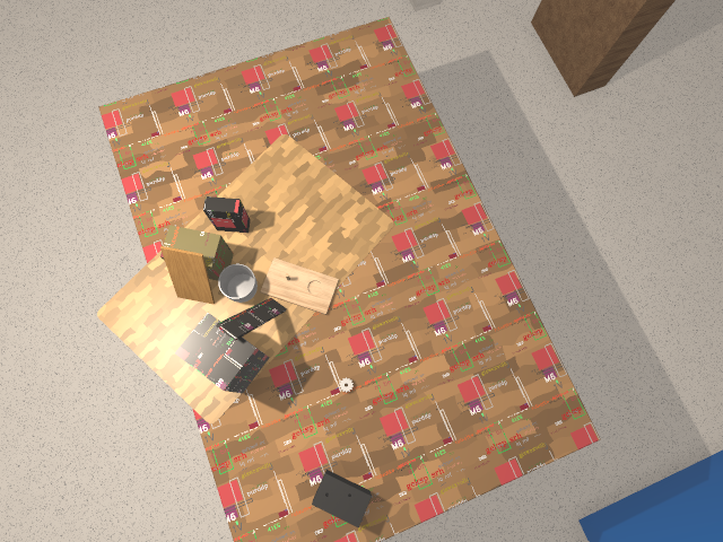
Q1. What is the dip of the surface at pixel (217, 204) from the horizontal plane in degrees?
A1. 1 degree

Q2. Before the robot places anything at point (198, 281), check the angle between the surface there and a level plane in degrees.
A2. 69 degrees

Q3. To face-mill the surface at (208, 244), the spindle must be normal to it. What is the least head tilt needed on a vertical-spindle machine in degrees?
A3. 0 degrees

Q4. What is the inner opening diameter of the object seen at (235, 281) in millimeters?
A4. 65 mm

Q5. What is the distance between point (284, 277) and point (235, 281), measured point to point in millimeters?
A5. 99 mm

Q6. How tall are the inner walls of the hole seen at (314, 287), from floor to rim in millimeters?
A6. 5 mm

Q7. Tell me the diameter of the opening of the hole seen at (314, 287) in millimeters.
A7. 30 mm

